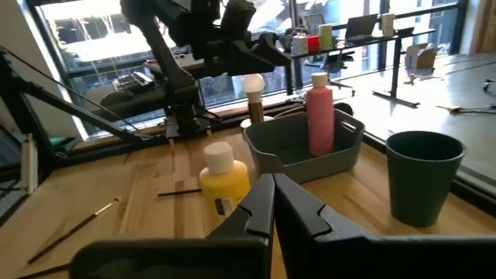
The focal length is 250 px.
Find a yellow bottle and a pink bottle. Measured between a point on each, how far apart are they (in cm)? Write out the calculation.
Yellow bottle: at (225, 180), depth: about 24.1 cm
Pink bottle: at (319, 101), depth: about 46.4 cm
Difference across the image: about 18.6 cm
Depth difference = 46.4 - 24.1 = 22.3 cm
Straight-line distance = sqrt(difference across the image^2 + depth difference^2) = sqrt(18.6^2 + 22.3^2) = 29.0 cm
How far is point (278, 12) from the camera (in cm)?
333.1
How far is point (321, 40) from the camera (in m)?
2.293
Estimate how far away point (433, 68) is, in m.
3.898
